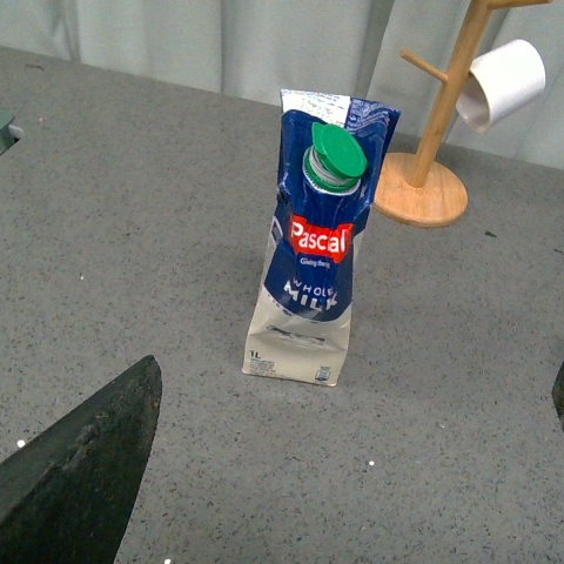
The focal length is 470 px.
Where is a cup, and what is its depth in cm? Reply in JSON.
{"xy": [507, 76], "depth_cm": 44.4}
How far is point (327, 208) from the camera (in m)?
0.236
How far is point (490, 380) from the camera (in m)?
0.392
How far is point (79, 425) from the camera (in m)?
0.076
